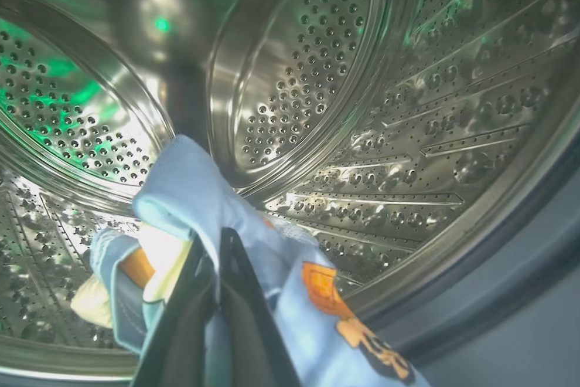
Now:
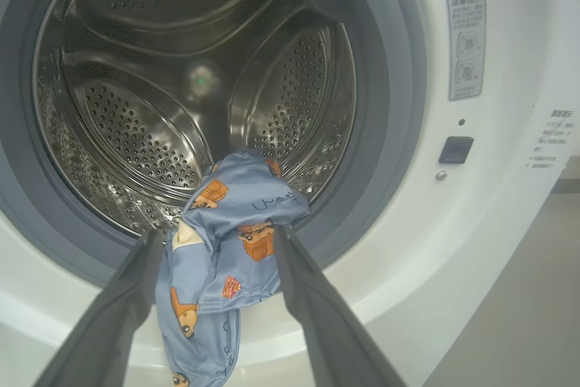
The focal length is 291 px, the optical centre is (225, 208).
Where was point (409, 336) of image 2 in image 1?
out of view
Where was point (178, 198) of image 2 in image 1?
[129, 201]
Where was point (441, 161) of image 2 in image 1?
out of view
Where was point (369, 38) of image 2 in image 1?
out of view
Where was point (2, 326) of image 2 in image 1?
out of view
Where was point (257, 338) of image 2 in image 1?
out of view
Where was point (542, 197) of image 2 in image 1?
out of view
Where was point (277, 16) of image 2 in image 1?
out of view
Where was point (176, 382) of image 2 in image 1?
out of view
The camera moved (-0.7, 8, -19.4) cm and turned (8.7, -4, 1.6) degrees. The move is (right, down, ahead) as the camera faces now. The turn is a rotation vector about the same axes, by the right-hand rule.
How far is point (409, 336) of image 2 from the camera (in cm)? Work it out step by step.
Match in image 1: out of view, so can't triangulate
Estimated depth ≈ 32.4 cm
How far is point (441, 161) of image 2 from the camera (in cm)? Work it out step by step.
Match in image 1: out of view, so can't triangulate
Estimated depth ≈ 23.0 cm
